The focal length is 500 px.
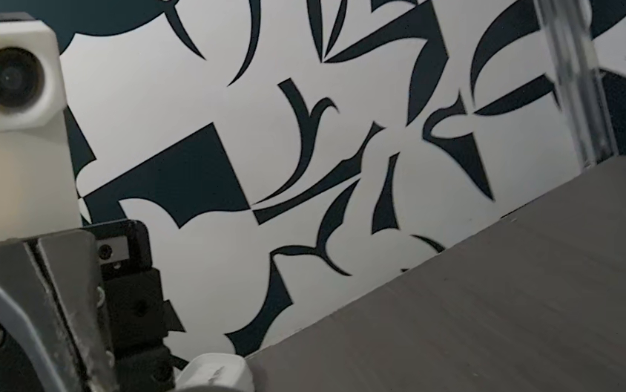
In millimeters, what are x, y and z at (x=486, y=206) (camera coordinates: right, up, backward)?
(237, -14, -898)

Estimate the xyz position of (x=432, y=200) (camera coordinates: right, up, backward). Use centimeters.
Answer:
(15.9, -0.5, -85.9)

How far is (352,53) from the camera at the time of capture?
0.745m

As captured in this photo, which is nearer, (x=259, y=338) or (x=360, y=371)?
(x=360, y=371)

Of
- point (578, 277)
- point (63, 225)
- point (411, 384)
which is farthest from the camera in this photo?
point (578, 277)

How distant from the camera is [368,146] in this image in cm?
79.3

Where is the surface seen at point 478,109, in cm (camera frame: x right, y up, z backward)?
(21.6, 11.7, -84.8)

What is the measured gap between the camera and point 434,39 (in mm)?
790

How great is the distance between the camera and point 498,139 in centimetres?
87.5

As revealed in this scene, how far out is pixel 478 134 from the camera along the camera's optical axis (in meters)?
0.859

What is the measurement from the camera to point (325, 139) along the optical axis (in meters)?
0.762

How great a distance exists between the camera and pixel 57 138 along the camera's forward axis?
162 millimetres

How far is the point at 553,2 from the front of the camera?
826 millimetres

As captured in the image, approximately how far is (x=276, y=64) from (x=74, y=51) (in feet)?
0.897

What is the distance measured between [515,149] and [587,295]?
0.898 feet

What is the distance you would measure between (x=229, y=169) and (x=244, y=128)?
0.058 meters

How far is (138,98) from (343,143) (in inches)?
11.93

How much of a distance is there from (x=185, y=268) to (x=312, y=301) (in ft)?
0.684

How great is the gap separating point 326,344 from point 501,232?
272mm

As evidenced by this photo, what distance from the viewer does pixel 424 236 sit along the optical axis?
0.870m

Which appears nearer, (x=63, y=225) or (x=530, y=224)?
(x=63, y=225)

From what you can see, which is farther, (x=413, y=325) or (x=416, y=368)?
(x=413, y=325)

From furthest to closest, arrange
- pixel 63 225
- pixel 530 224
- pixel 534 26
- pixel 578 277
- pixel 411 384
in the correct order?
pixel 534 26
pixel 530 224
pixel 578 277
pixel 411 384
pixel 63 225
